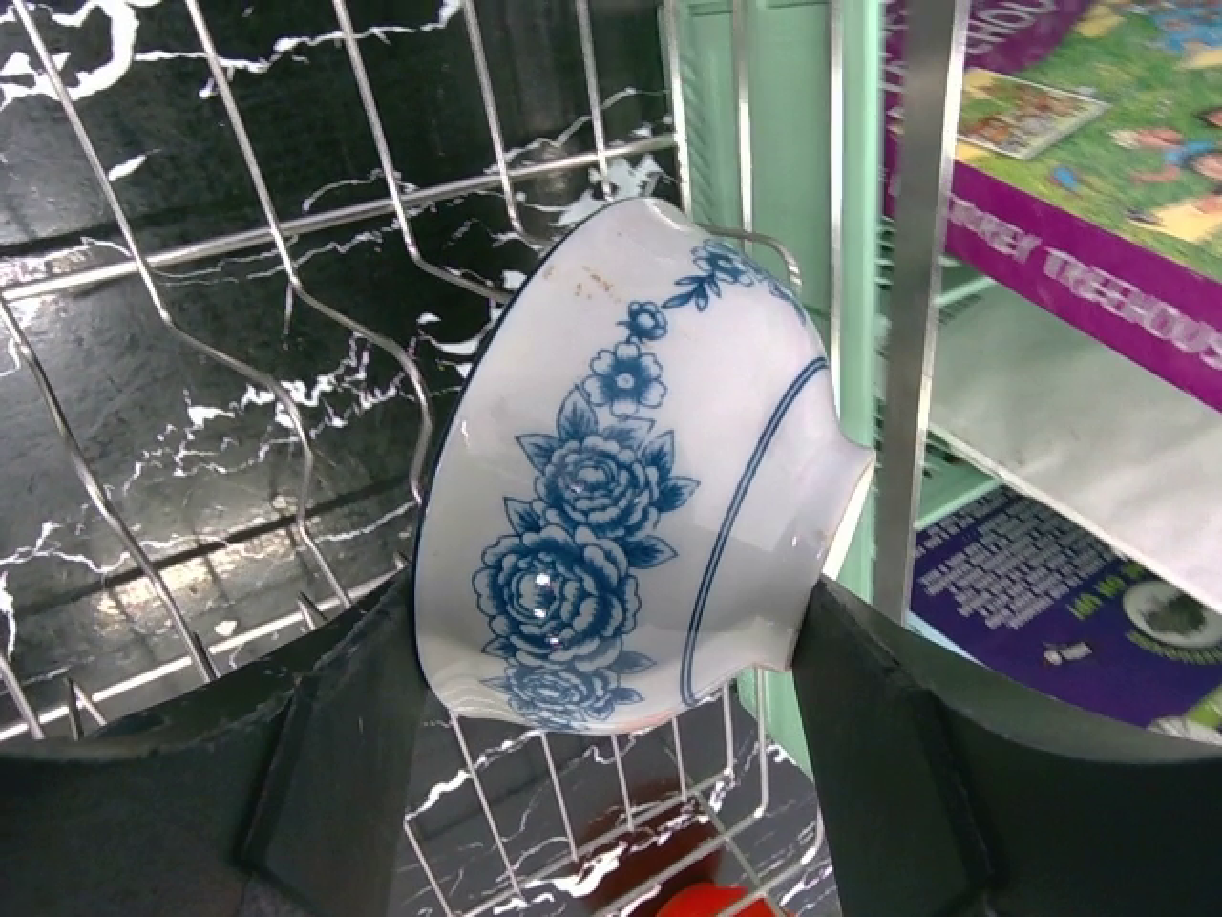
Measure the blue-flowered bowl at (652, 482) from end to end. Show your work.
Actual size ≈ 8.3 cm
Opposite edges: (525, 723), (758, 265)
Apparent size = sqrt((758 - 525)^2 + (723 - 265)^2) = 514 px
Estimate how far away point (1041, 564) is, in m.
0.289
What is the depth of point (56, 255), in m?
0.184
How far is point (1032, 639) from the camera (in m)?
0.264
